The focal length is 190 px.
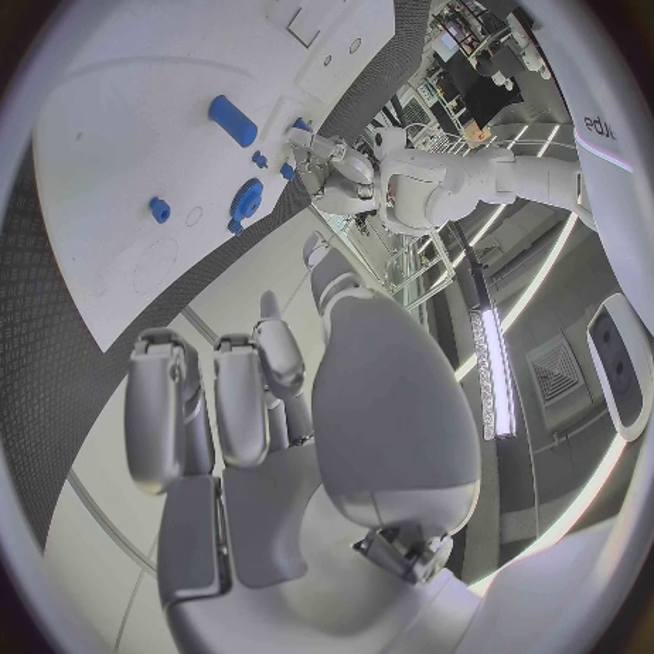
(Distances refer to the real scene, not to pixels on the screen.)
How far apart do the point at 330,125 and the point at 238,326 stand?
968 millimetres

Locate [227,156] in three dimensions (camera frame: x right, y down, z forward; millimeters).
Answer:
(-104, -146, 156)

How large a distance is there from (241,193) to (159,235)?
12.9cm

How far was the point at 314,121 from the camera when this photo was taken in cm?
23.9

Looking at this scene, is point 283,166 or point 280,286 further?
point 280,286

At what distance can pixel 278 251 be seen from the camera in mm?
1309

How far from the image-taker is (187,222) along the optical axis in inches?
6.70

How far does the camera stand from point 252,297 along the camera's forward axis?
1165 millimetres

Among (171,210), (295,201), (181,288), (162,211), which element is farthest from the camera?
(295,201)

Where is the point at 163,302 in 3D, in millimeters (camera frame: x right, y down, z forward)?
(-244, -31, 222)

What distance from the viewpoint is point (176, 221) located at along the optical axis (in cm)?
15.0

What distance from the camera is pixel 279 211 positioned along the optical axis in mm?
484

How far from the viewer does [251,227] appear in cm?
38.1

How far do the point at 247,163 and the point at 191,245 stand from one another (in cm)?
11.3

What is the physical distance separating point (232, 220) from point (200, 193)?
11.0 cm

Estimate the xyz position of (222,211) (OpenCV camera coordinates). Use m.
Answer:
(-0.146, -0.132, 0.227)

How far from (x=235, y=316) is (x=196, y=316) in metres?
0.238

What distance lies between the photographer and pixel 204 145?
11.7 centimetres

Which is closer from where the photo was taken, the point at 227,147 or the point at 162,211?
the point at 162,211

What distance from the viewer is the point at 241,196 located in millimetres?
232

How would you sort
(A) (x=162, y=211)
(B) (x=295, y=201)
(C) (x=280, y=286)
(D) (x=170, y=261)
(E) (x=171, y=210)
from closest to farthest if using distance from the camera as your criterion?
(A) (x=162, y=211), (E) (x=171, y=210), (D) (x=170, y=261), (B) (x=295, y=201), (C) (x=280, y=286)

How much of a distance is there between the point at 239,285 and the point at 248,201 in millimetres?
974

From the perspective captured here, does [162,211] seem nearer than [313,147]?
Yes
